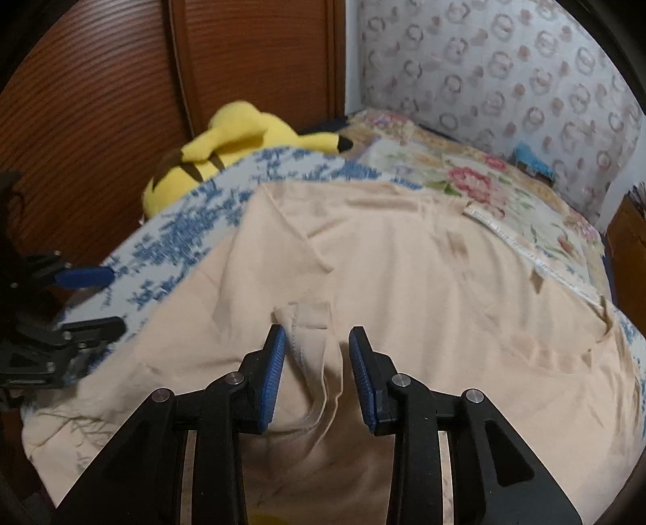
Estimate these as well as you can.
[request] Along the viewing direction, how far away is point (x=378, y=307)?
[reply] About 14.7 cm.
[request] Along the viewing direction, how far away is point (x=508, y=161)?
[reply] About 126.1 cm.
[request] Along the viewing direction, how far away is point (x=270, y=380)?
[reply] About 8.3 cm.
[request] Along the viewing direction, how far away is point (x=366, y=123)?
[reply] About 99.9 cm.
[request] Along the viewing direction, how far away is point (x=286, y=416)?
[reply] About 10.8 cm.
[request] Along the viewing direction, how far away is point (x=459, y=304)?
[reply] About 14.3 cm.
